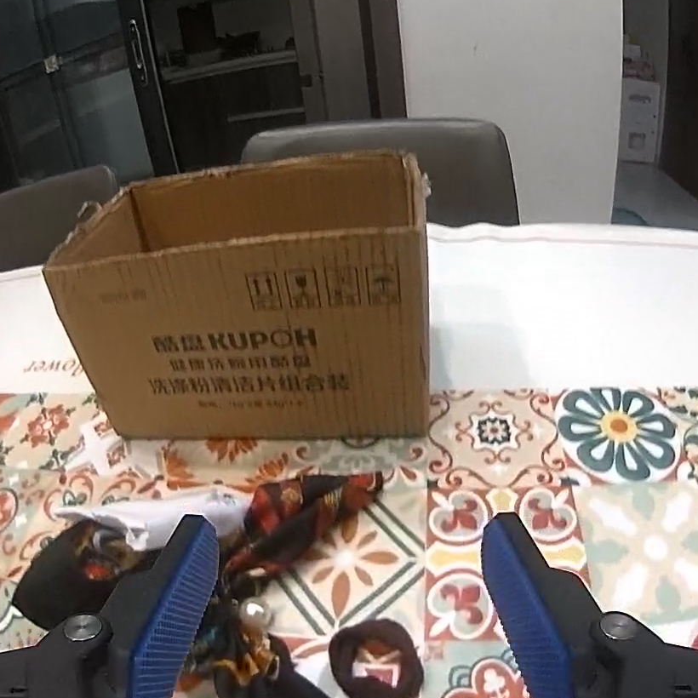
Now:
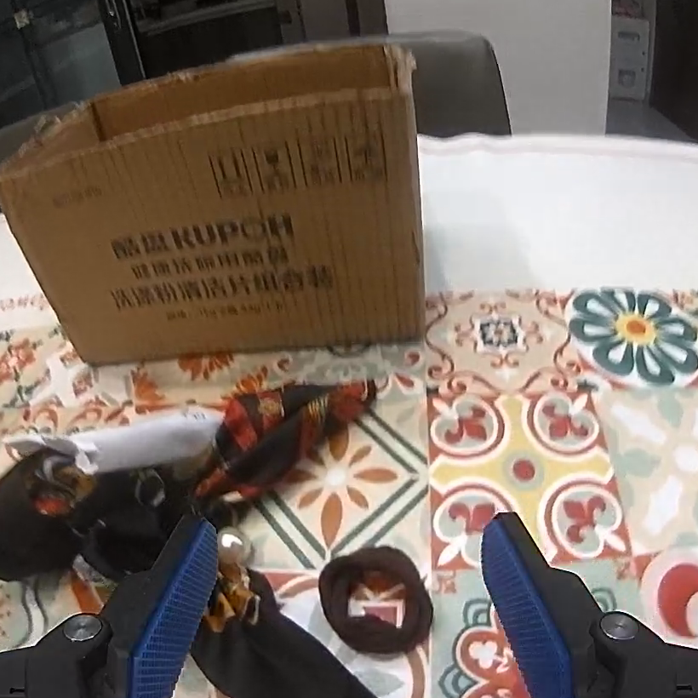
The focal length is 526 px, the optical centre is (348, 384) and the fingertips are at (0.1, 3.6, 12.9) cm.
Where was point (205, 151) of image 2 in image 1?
[242, 269]
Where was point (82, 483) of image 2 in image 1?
[129, 556]
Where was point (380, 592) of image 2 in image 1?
[379, 656]
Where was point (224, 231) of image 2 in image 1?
[255, 339]
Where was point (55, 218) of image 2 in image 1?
[101, 312]
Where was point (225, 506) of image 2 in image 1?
[249, 578]
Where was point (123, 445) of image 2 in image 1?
[164, 523]
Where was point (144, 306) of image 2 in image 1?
[178, 393]
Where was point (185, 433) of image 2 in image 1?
[217, 516]
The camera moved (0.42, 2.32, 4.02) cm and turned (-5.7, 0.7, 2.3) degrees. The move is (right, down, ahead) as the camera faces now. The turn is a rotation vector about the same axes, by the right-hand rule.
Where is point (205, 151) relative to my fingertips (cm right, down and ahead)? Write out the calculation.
Same point in image 1: (242, 269)
Lens distortion: too large to triangulate
Depth by eye: about 21.7 cm
Right of the camera: about -6.5 cm
Down from the camera: about -10.7 cm
Offset = (right, down, depth) - fingertips = (-6.5, -10.7, 21.7) - (0.1, 3.6, 12.9) = (-6.6, -14.3, 8.8) cm
If I closed now, would that point be between the fingertips? no
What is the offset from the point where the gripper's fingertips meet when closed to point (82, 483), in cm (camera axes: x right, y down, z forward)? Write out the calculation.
Same point in image 1: (129, 556)
Lens distortion: too large to triangulate
Depth by eye: about 20.1 cm
Right of the camera: about -11.3 cm
Down from the camera: about 4.2 cm
Offset = (right, down, depth) - fingertips = (-11.3, 4.2, 20.1) - (0.1, 3.6, 12.9) = (-11.4, 0.6, 7.2) cm
If I closed now, would that point be between the fingertips? no
